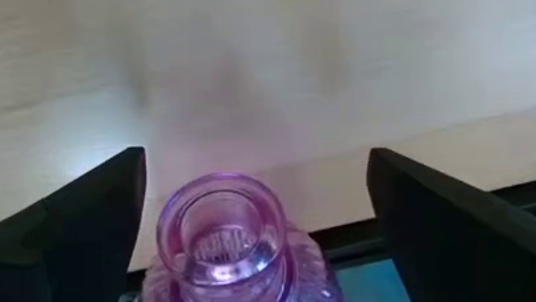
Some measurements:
Operator: sideways offset the ribbed pink vase vs gripper
Answer in m.
Robot: right: 0.005 m
Operator: quick one: wrist camera frame, up or down for the fingers to point at the ribbed pink vase
(A) up (B) down
Robot: B
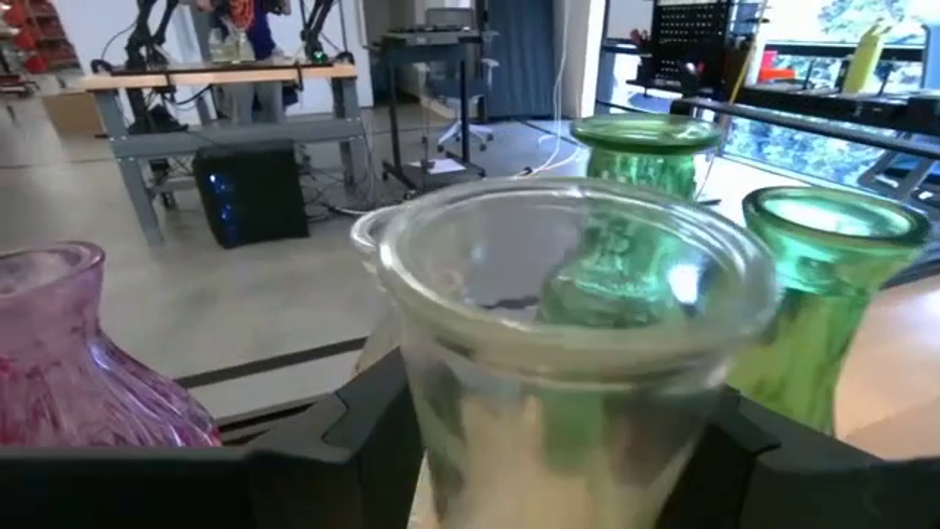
Operator: sideways offset the green vase at (843, 237) vs gripper
(A) right: 0.067 m (B) left: 0.067 m
Robot: A
Operator: quick one: wrist camera frame, up or down for the fingers to point at the green vase at (843, 237)
(A) up (B) down
Robot: A
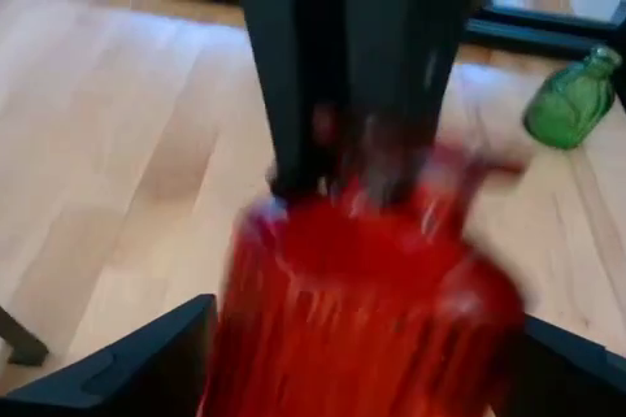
Operator: sideways offset the green vase at (572, 101) vs gripper
(A) left: 0.239 m (B) right: 0.239 m
Robot: B
Operator: quick one: wrist camera frame, up or down for the fingers to point at the green vase at (572, 101)
(A) down (B) up
Robot: B
